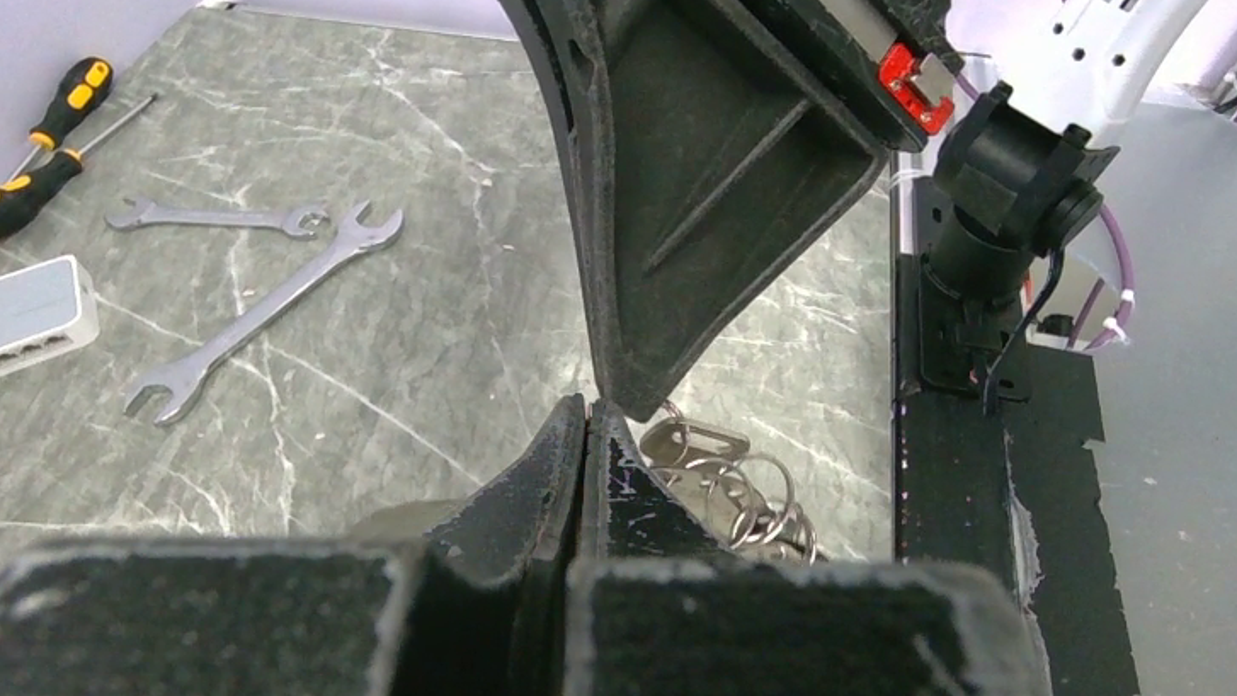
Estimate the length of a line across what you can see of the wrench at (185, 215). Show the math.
Actual size ≈ 16.7 cm
Edges: (111, 212), (322, 221)
Apparent size = √((322 − 111)² + (221 − 212)²) = 211 px
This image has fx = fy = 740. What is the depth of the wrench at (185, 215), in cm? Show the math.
Distance from the camera = focal length × actual size ÷ apparent size = 740 × 16.7 ÷ 211 = 58.6 cm
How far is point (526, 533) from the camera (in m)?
0.081
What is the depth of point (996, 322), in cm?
49.0
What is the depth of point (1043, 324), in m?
0.499
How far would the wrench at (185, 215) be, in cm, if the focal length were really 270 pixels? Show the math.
Distance from the camera = focal length × actual size ÷ apparent size = 270 × 16.7 ÷ 211 = 21.4 cm
